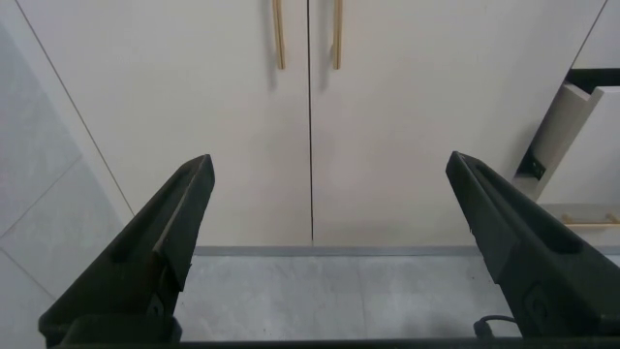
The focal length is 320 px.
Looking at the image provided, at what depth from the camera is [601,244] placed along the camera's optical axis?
784 millimetres

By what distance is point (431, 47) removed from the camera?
1.535 ft

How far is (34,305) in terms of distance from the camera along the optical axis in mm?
507

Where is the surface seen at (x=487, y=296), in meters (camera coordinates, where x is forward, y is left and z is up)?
(0.784, -0.447, -0.293)

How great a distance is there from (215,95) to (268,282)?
503 millimetres

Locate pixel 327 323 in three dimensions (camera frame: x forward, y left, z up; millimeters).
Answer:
(741, -46, -339)

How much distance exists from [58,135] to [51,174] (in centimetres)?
6.9

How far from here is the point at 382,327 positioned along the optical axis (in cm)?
73.2

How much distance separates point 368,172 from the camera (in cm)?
62.3

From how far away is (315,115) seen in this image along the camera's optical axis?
0.545 m

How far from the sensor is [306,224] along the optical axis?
0.723m

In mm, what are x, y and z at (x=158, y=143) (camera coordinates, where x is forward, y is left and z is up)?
(587, 277, 64)

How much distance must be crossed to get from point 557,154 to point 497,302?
0.432 m

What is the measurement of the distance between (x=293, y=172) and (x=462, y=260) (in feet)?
1.839

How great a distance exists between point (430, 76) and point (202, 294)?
0.709 m

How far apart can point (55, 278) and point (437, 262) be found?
2.786ft

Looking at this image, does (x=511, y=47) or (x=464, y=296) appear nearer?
(x=511, y=47)

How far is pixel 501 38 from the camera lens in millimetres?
457

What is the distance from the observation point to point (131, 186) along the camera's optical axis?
2.149ft

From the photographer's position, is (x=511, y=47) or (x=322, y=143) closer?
(x=511, y=47)

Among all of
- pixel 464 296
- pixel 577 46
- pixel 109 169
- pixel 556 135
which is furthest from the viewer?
pixel 464 296

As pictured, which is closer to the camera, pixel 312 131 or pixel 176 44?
pixel 176 44

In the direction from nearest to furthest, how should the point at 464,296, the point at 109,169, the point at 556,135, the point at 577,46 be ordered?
the point at 577,46
the point at 556,135
the point at 109,169
the point at 464,296
